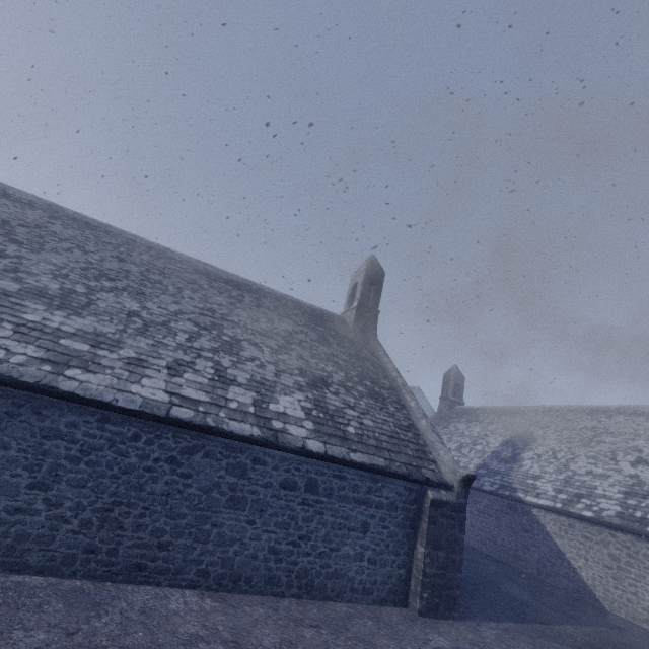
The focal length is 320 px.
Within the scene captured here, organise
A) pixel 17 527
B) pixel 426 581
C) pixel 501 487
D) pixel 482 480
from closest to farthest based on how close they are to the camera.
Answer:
pixel 17 527
pixel 426 581
pixel 501 487
pixel 482 480

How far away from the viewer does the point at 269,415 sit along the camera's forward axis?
308 inches

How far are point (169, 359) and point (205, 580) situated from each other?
4.63 metres

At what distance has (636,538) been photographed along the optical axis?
1161cm

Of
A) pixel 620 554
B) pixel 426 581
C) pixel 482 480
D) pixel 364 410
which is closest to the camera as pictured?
pixel 426 581

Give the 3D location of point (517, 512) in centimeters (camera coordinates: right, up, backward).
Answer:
(926, -902, -1556)

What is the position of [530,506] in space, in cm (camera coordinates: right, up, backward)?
(964, -850, -1516)

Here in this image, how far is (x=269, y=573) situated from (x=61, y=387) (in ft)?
17.9

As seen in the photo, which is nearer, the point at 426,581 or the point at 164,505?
the point at 164,505

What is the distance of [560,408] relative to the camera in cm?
2153

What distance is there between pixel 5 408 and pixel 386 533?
8.26 meters

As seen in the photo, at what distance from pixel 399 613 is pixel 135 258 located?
1310 centimetres

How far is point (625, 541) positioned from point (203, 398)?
15738mm

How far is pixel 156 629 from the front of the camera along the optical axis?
15.8 feet

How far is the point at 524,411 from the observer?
23.4m

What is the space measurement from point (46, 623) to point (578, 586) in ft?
55.9

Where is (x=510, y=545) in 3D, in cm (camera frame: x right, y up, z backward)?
(880, -1043, -1535)

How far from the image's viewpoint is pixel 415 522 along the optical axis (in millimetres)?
8242

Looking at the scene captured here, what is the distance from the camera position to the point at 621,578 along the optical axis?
38.1 ft

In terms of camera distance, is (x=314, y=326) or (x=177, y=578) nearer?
(x=177, y=578)

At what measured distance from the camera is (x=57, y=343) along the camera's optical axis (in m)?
6.76

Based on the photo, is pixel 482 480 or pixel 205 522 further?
pixel 482 480

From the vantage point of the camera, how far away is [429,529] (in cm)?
798
